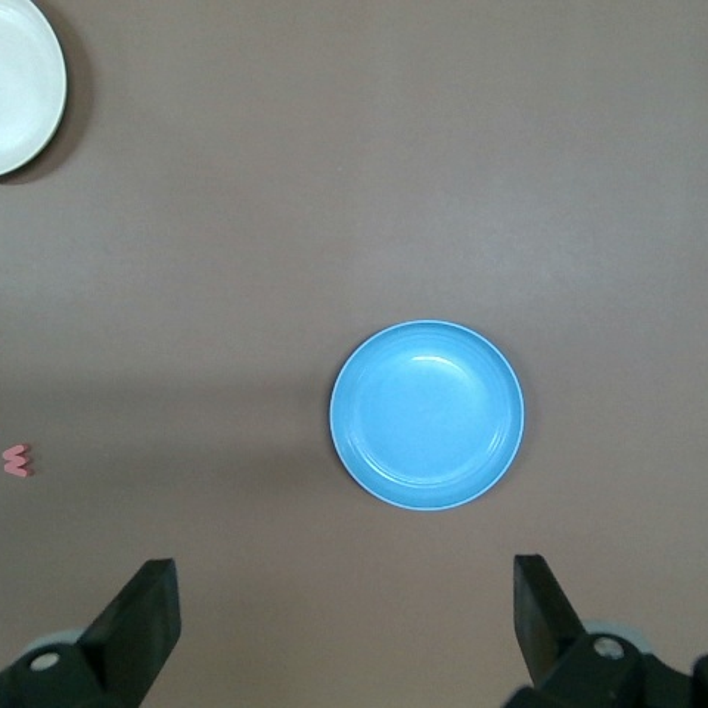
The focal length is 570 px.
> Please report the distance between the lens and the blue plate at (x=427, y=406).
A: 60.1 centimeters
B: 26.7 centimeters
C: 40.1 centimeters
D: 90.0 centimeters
A
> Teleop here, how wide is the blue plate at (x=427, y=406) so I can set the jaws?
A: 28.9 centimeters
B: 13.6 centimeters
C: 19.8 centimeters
C
